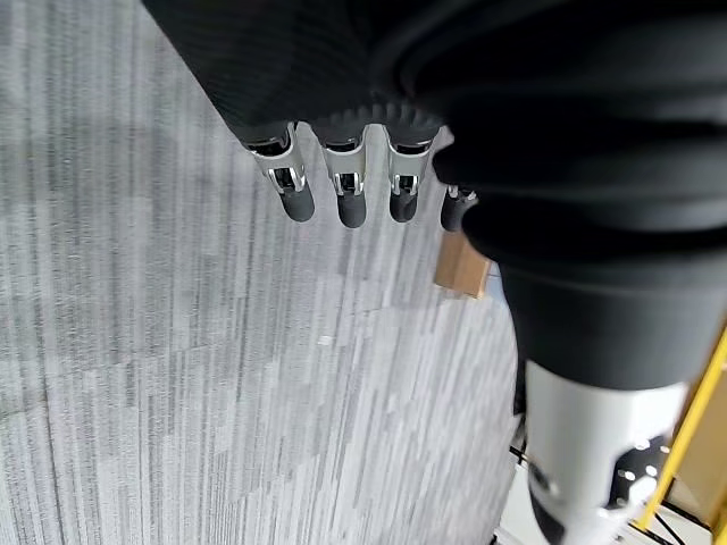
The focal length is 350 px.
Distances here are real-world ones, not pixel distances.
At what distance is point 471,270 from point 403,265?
0.214 meters

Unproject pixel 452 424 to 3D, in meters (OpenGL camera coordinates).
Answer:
(0.336, -0.544, -1.475)

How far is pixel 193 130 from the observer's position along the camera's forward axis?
0.490 metres

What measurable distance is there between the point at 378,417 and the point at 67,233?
87.3cm

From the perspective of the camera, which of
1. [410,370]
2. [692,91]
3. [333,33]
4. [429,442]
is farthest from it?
[429,442]

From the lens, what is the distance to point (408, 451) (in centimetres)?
127.4

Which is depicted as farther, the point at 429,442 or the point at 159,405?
the point at 429,442

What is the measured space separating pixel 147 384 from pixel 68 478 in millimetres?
165

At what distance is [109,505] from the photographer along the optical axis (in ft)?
1.884

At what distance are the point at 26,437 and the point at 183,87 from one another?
50.9 centimetres

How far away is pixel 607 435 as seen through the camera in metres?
0.066

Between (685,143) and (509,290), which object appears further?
(509,290)

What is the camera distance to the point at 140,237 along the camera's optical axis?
1.605ft

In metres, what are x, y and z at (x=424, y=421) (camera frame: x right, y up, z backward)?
(0.192, -0.469, -1.292)

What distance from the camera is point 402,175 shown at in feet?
0.514

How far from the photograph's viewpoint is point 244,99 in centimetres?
8.6

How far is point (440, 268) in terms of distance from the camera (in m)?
1.062

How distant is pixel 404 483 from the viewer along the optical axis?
134.3 centimetres

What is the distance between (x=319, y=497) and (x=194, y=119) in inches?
37.40

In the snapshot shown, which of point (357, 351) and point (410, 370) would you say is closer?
point (357, 351)

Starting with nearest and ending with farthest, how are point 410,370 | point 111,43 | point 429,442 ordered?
1. point 111,43
2. point 410,370
3. point 429,442

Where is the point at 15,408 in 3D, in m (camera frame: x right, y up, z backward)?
(-0.458, -0.149, -0.454)

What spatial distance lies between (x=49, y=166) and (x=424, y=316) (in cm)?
88.5
